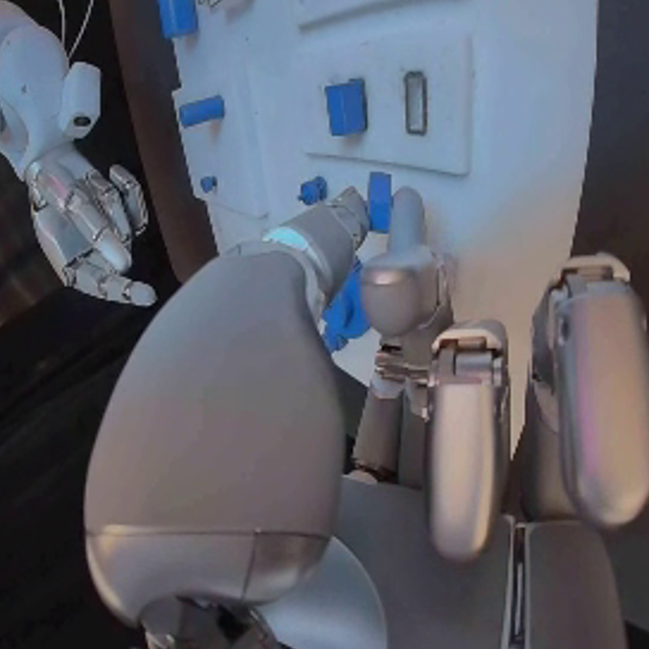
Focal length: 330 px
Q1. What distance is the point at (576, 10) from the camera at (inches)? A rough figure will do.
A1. 3

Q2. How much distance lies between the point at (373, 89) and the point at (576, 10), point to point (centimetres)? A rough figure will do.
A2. 10

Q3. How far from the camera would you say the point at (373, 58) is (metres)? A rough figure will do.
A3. 0.13

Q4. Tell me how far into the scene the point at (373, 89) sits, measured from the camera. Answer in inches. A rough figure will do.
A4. 6

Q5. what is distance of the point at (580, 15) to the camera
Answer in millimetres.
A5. 70

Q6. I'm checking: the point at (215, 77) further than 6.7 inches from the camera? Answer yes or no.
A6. yes

